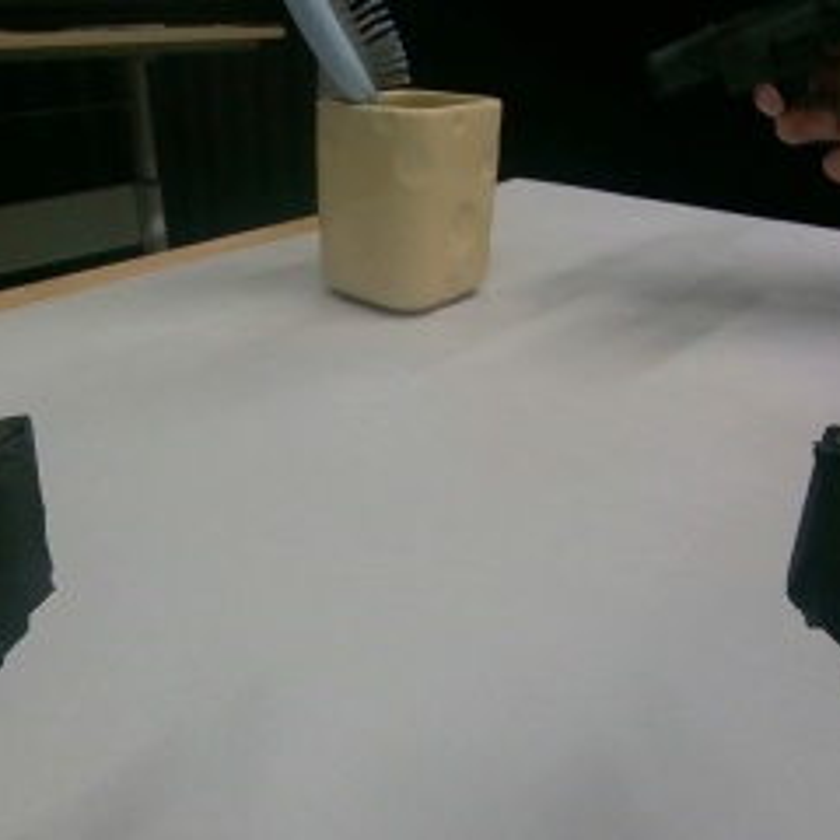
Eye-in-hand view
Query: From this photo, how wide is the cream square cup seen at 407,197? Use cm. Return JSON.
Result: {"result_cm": 9.7}
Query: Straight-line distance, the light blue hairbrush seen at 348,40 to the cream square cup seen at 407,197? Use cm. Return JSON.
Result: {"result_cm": 8.9}
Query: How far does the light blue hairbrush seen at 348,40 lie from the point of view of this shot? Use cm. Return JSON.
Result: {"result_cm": 39.9}
